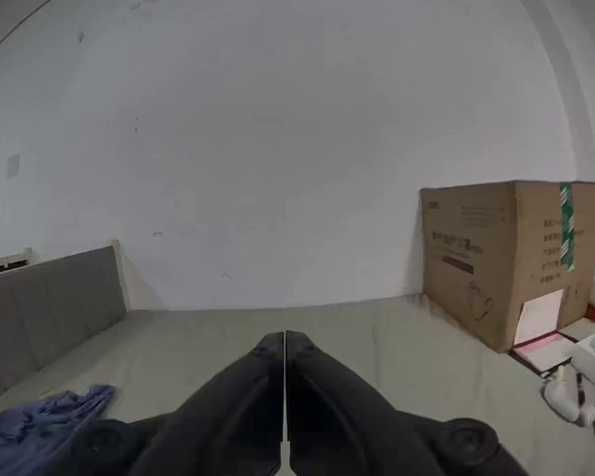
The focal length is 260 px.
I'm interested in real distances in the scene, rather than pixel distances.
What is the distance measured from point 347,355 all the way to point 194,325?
0.639 metres

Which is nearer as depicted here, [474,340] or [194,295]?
[474,340]

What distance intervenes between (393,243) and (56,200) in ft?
6.242

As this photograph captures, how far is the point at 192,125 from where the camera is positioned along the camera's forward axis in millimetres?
1057

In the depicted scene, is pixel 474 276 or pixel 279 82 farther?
pixel 279 82

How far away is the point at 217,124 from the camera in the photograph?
105.7 centimetres

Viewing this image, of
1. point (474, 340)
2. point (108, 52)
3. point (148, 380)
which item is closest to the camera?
point (148, 380)

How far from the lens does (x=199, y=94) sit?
1.036 m

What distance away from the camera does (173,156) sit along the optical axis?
107.6 centimetres

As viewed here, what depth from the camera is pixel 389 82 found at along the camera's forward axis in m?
1.025

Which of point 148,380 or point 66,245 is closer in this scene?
point 148,380

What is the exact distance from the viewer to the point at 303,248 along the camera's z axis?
1129 mm

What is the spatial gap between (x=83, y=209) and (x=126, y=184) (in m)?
0.357

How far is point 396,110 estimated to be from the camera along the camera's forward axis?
104.5 cm

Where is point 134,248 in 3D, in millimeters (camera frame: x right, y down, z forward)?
(-817, 57, 1134)

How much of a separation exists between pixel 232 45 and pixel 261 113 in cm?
41.6

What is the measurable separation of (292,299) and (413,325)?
1.774ft

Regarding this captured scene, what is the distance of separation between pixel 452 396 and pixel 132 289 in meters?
1.414

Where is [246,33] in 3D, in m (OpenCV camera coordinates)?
(-0.236, -1.004, 0.993)

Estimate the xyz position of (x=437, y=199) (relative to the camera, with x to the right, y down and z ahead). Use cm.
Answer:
(57.7, -15.4, 96.5)

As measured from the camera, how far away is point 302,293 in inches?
45.43

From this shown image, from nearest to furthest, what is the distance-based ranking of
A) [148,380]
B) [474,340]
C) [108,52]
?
[148,380] < [474,340] < [108,52]

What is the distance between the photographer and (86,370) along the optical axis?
579 mm
